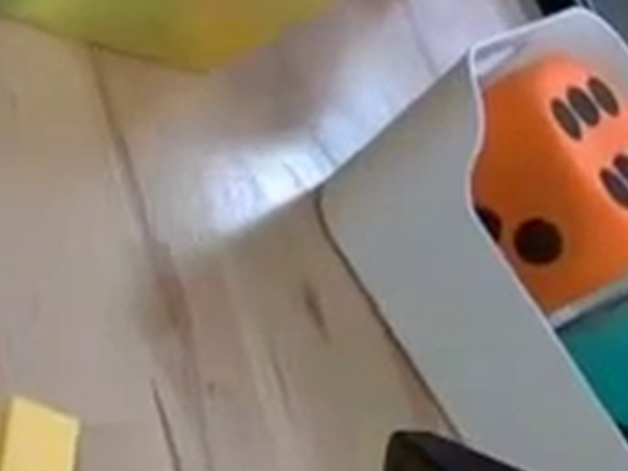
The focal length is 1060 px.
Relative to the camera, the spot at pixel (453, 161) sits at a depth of 38.4 cm.
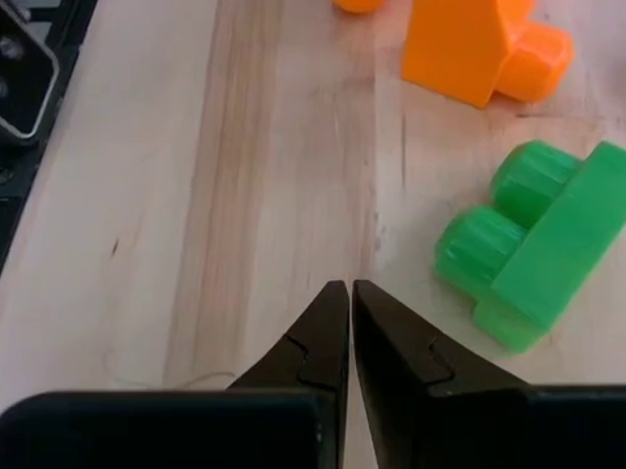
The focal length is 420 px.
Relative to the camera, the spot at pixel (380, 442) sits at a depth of 8.0 cm.
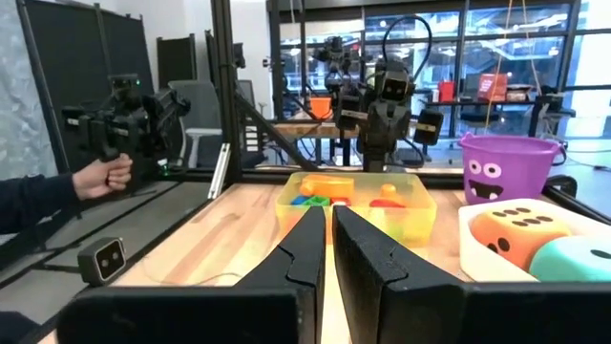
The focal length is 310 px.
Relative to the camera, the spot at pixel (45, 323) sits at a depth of 34.7 cm.
